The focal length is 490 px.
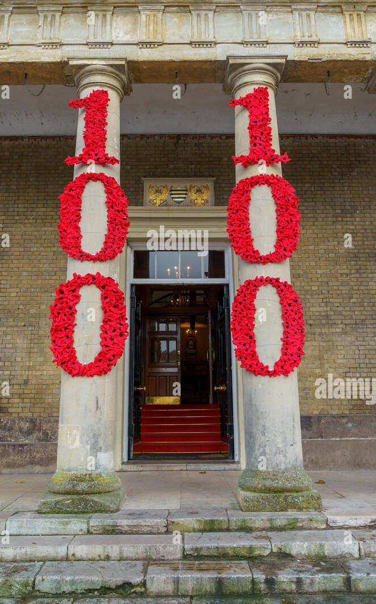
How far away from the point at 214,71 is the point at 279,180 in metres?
2.05

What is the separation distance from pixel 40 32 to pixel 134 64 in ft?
4.77

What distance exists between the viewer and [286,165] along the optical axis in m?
9.65

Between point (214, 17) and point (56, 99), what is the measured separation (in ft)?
10.5

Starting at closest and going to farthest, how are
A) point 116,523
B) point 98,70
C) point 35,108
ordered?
point 116,523, point 98,70, point 35,108

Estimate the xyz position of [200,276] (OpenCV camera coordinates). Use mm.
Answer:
(250, -512, 9855)

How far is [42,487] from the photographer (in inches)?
285

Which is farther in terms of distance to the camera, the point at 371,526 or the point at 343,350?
the point at 343,350

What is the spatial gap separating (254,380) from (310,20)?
5.25 metres

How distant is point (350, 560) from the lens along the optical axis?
16.2 feet

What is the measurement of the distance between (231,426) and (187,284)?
8.87 ft

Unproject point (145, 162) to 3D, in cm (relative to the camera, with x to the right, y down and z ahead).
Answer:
(-84, -278, 965)

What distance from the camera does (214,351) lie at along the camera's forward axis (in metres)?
12.1

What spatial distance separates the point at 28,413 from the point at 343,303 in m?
6.05

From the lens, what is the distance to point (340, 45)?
23.0ft

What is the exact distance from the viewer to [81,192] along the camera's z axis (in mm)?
6455

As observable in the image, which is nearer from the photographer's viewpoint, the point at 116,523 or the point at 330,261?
the point at 116,523

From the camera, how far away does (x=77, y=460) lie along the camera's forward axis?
5.85 m

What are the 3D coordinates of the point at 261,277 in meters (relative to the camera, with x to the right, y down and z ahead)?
(0.93, -0.31, 6.30)

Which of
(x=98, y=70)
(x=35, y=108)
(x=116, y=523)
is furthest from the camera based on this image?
(x=35, y=108)

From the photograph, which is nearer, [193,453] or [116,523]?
[116,523]

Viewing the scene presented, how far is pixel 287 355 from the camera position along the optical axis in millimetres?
6095

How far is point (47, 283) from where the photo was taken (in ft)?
30.3
